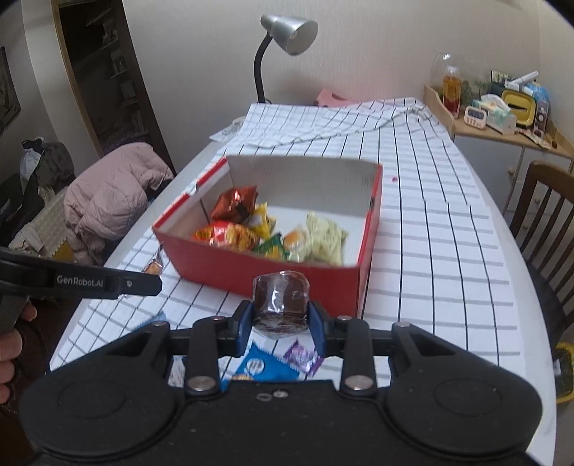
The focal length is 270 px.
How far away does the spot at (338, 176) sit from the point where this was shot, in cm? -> around 41.2 cm
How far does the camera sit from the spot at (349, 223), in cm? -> around 44.0 cm
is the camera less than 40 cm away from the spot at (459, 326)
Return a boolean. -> true
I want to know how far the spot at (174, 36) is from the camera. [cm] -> around 83.8 cm
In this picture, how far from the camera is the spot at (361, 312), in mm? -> around 318 mm
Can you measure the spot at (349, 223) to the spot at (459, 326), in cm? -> around 24.3 cm
